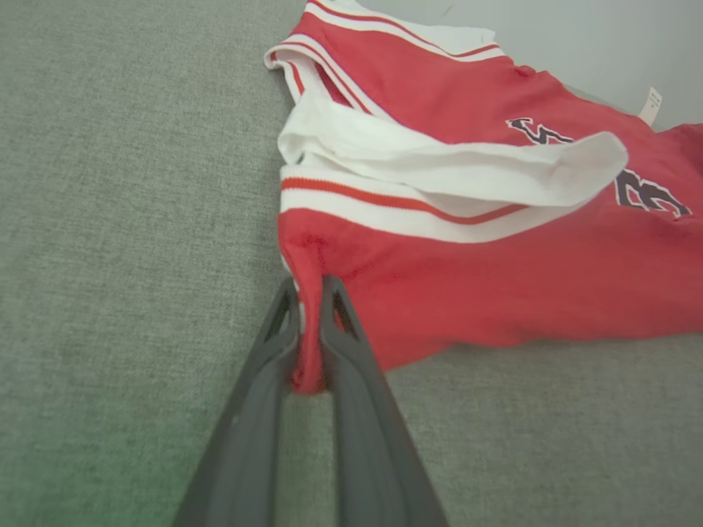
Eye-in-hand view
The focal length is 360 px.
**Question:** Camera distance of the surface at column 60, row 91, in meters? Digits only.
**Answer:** 0.123

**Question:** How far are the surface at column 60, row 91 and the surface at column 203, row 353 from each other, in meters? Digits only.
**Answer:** 0.122

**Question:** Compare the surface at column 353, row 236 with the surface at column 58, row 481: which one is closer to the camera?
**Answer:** surface at column 58, row 481

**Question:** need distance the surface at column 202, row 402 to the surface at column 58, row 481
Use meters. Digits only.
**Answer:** 0.036

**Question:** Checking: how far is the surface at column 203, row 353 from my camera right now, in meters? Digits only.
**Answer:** 0.099

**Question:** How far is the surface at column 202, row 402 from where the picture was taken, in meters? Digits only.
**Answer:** 0.093

